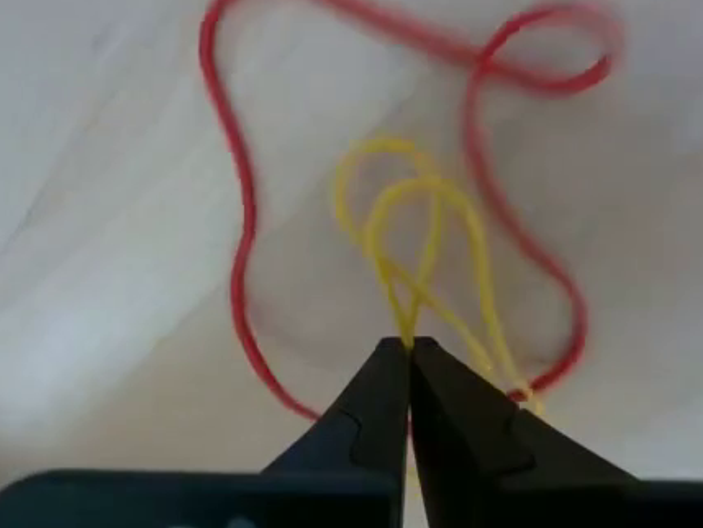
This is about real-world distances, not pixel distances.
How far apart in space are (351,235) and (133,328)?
0.209 feet

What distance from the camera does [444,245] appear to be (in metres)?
0.113

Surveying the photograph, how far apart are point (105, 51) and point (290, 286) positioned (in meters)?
0.064

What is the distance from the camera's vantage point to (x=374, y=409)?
7.3 centimetres

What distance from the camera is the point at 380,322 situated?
121 millimetres

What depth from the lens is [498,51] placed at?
98 millimetres

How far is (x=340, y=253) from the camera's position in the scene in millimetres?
117

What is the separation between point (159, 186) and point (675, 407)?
0.124m

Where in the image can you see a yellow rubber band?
(417, 250)

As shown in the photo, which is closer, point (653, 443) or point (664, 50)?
point (664, 50)

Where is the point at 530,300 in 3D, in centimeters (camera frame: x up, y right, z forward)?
(-0.8, 3.8, 11.3)

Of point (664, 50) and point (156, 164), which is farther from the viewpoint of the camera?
point (156, 164)

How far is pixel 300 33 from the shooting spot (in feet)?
0.337

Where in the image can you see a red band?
(248, 215)

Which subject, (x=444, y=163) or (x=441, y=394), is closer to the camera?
(x=441, y=394)

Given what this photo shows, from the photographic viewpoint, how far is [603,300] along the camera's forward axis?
0.363ft

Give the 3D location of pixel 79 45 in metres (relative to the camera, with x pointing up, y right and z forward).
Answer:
(0.047, -0.058, 0.111)

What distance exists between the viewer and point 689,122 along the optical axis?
9.6 centimetres

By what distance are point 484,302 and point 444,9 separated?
5.8 cm
